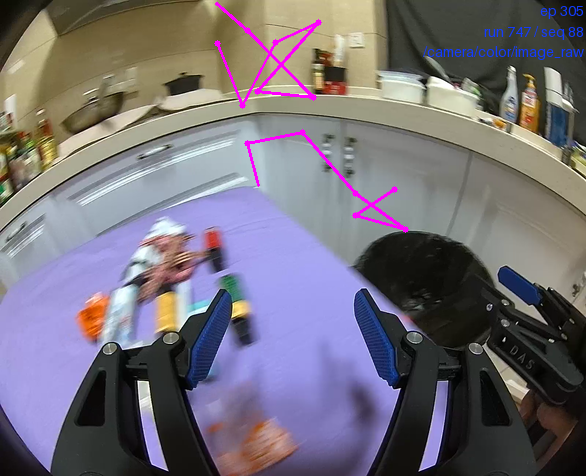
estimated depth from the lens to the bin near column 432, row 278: 43 cm
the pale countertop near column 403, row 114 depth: 39 cm
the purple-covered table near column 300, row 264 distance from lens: 26 cm
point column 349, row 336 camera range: 18 cm
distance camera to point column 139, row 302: 21 cm
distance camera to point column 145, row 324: 19 cm
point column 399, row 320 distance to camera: 9 cm
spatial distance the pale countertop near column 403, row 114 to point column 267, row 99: 48 cm
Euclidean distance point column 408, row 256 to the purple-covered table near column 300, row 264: 29 cm
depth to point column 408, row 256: 44 cm
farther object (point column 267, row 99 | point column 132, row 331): point column 267, row 99
